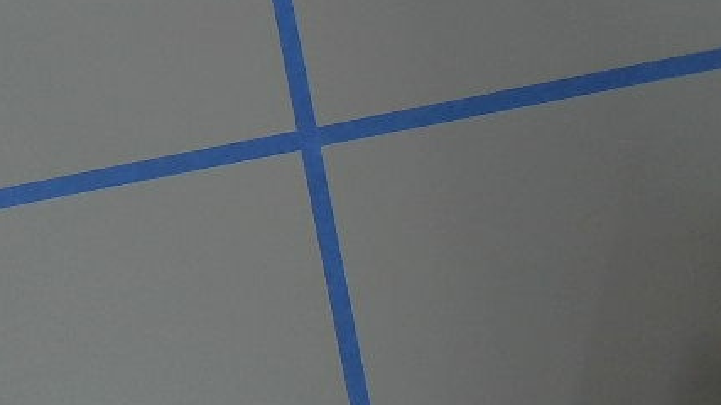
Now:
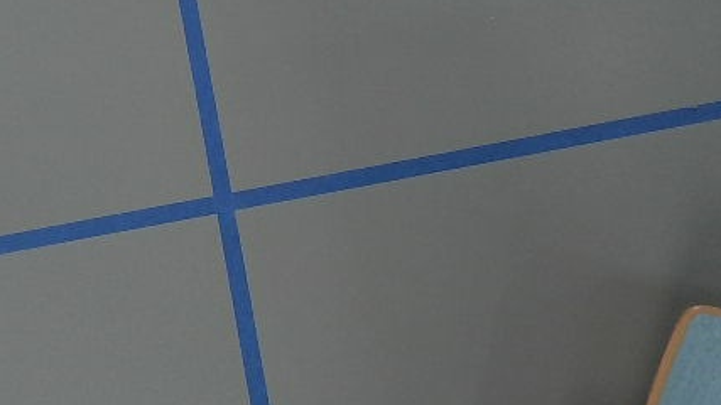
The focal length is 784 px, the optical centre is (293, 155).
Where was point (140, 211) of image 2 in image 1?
[217, 148]
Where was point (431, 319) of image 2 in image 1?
[536, 264]
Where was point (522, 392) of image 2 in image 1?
[636, 342]
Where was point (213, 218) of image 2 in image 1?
[297, 155]
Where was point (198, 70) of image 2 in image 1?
out of view
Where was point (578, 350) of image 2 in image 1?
[698, 296]
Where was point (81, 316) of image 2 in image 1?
[156, 261]
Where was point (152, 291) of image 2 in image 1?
[232, 234]
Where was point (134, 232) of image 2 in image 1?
[210, 170]
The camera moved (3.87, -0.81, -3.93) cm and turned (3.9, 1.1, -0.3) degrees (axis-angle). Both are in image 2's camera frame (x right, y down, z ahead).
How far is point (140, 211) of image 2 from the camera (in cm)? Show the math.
Match in image 1: (217, 148)
Lens distortion: small
With the camera's turn undone = (217, 148) rotated by (-3.9, -1.1, 0.3) degrees = (202, 201)
Disparity in x = 202 - 140 = 62 px
Pixels from centre = 202 - 293 = -91 px
Depth = (focal length · move right - pixels from centre · move ahead) / disparity = (784 · 3.87 - (-91) · (-3.93)) / 62 = (3034.08 - 357.63) / 62 = 2676.45 / 62 = 43.2 cm
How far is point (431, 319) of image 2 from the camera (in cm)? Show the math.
Match in image 1: (536, 264)
Lens distortion: small
With the camera's turn undone = (536, 264) rotated by (-3.9, -1.1, 0.3) degrees = (522, 319)
Disparity in x = 522 - 431 = 91 px
Pixels from centre = 522 - 293 = 229 px
Depth = (focal length · move right - pixels from centre · move ahead) / disparity = (784 · 3.87 - 229 · (-3.93)) / 91 = (3034.08 - (-899.97)) / 91 = 3934.05 / 91 = 43.2 cm
